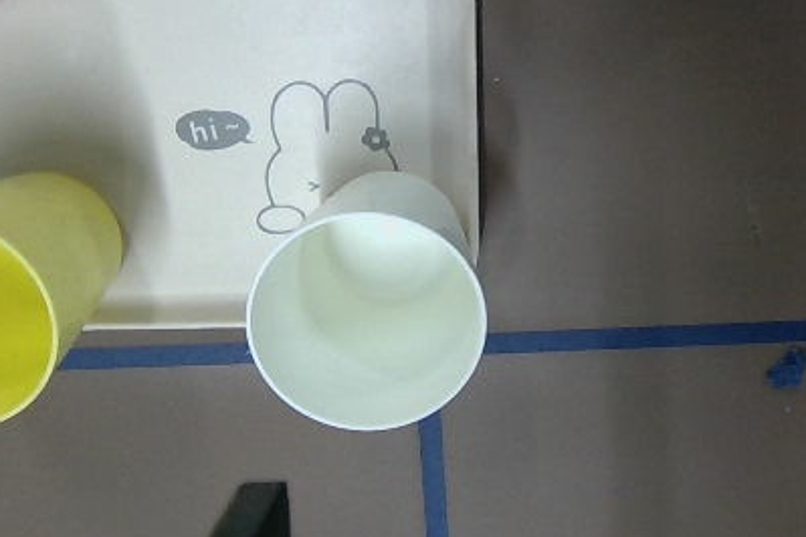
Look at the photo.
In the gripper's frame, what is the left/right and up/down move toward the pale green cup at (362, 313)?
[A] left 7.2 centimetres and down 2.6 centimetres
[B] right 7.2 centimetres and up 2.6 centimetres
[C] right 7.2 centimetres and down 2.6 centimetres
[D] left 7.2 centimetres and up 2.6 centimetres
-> [A] left 7.2 centimetres and down 2.6 centimetres
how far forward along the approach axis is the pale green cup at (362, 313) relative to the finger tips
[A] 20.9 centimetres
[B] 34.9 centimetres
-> [A] 20.9 centimetres
